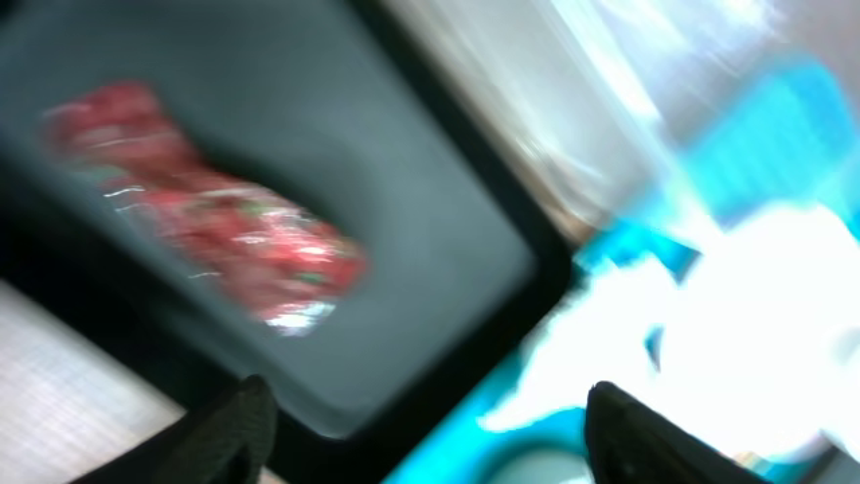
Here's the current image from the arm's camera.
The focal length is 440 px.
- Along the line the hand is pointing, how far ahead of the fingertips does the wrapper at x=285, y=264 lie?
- Approximately 113 millimeters
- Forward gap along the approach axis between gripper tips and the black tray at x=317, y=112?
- Approximately 150 millimeters
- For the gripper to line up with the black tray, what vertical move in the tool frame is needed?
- Up by 36 millimeters
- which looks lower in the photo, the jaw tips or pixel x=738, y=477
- Pixel x=738, y=477
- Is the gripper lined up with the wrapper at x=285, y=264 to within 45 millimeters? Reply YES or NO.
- NO
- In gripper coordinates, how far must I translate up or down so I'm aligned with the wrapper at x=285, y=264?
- Down by 29 millimeters
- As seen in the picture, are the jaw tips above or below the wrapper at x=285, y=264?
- Below
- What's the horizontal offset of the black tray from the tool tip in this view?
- Left by 55 millimeters
